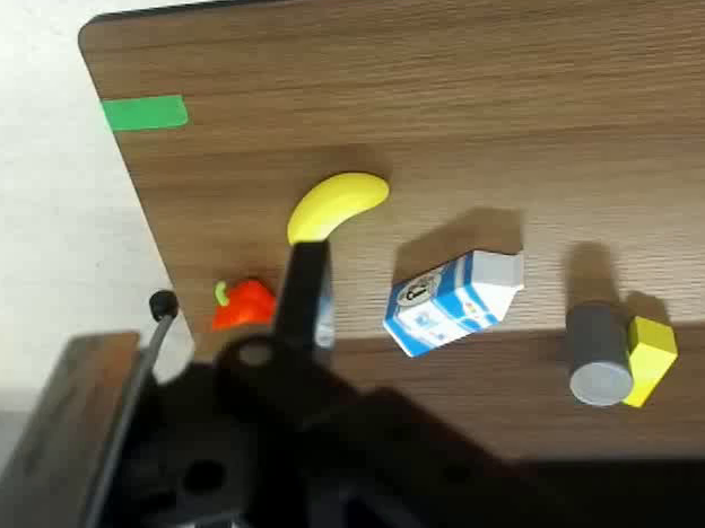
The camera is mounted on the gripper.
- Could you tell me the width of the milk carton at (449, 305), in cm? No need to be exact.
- 5 centimetres
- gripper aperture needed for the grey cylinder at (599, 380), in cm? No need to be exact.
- 4 centimetres
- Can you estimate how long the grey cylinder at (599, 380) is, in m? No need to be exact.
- 0.08 metres
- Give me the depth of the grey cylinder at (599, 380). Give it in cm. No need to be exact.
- 57 centimetres
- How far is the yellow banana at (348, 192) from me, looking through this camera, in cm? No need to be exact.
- 56 centimetres
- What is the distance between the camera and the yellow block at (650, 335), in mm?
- 601 millimetres
